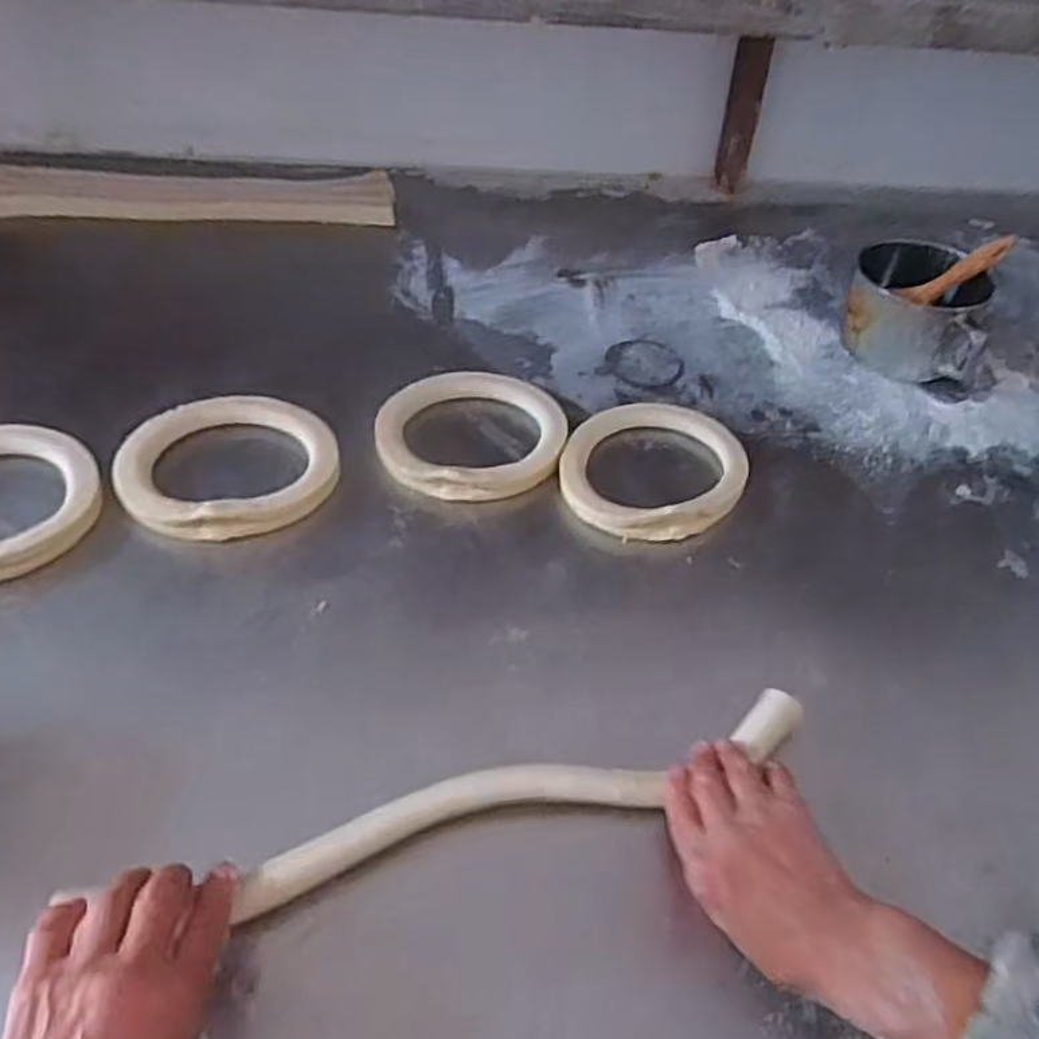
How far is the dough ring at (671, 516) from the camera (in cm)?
75.7
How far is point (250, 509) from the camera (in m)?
0.702
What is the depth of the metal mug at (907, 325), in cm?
89.7
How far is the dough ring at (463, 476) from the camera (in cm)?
76.6
